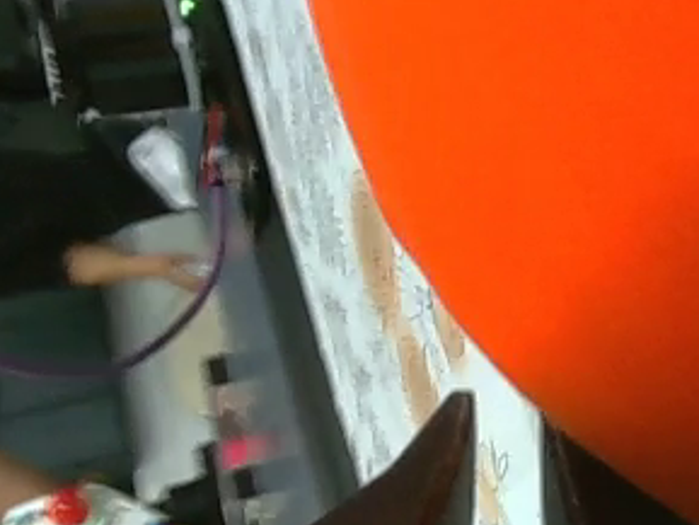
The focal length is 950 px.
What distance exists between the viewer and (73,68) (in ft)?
1.475

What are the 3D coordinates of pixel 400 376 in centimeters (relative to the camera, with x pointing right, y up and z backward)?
(1.4, -3.0, -25.2)

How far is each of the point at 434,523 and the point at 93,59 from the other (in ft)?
1.301

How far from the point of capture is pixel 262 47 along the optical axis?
0.354 metres

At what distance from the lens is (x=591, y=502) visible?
3.72 inches

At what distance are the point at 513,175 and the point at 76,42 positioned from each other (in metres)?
0.381

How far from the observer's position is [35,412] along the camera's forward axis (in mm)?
2423

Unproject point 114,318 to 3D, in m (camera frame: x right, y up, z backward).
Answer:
(-0.553, -0.135, -2.416)

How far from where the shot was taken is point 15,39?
428 mm

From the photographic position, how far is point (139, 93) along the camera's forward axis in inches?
18.32

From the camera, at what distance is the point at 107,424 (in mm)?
2396

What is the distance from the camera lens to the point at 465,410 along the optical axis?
0.133 meters

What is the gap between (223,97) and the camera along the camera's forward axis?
0.456 metres

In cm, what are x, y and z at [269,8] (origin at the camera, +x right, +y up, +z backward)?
(-2.5, 8.4, -32.8)
